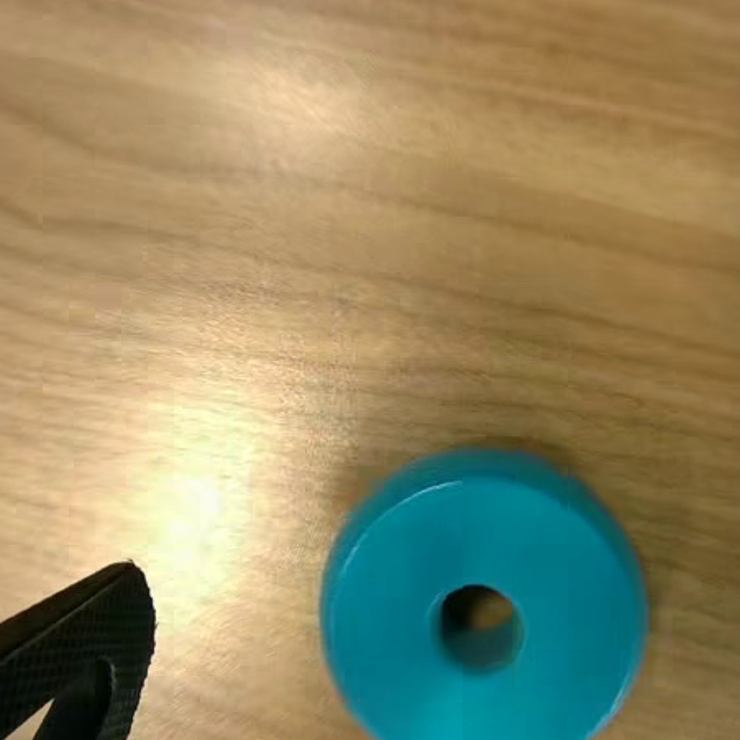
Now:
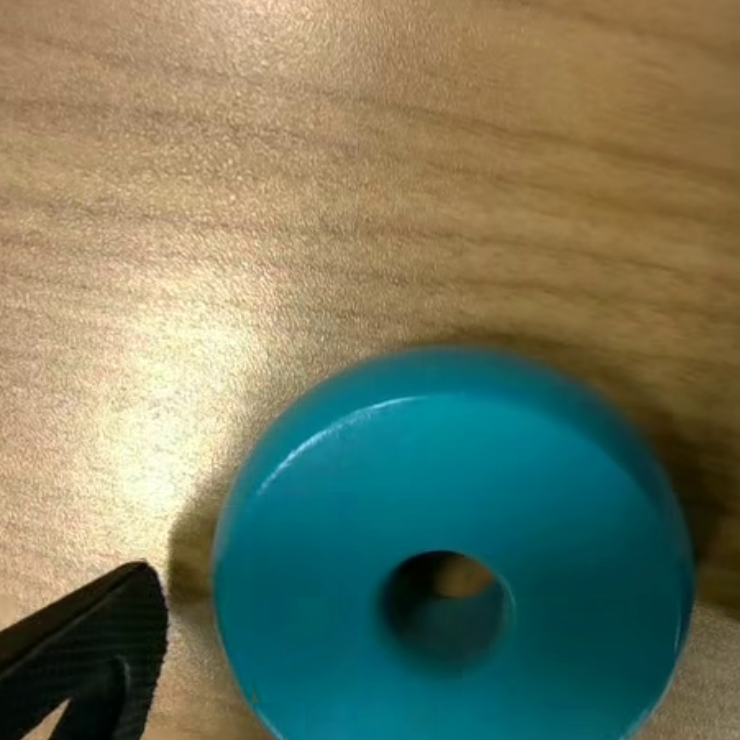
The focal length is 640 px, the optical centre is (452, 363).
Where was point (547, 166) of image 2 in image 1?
[544, 328]
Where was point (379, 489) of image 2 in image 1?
[437, 542]
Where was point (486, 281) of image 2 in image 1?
[504, 403]
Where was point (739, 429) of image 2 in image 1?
[681, 506]
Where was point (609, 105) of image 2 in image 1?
[585, 290]
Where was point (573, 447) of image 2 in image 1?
[562, 514]
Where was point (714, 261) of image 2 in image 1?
[658, 391]
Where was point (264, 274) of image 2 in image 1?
[354, 397]
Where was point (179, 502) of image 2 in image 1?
[285, 557]
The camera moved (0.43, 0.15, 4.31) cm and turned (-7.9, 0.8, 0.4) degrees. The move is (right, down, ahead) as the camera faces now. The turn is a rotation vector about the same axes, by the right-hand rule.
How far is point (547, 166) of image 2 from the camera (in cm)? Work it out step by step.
Same point in image 1: (544, 328)
Lens distortion: small
Corrected for the turn = (544, 328) rotated by (7.9, -0.8, -0.4) degrees = (536, 238)
Parallax in y = 238 − 166 = 72 px
Pixels from centre = 238 − 363 = -125 px
Depth = (focal length × move down − pixels from centre × move ahead) / parallax = (640 × 0.15 − (-125) × 4.31) / 72 = (96 − (-538.75)) / 72 = 634.75 / 72 = 8.8 cm
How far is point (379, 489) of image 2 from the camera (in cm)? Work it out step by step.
Same point in image 1: (437, 542)
Lens distortion: small
Corrected for the turn = (437, 542) rotated by (7.9, -0.8, -0.4) degrees = (430, 450)
Parallax in x = 430 − 379 = 51 px
Pixels from centre = 430 − 452 = -22 px
Depth = (focal length × move right − pixels from centre × move ahead) / parallax = (640 × 0.43 − (-22) × 4.31) / 51 = (275.2 − (-94.82)) / 51 = 370.02 / 51 = 7.3 cm
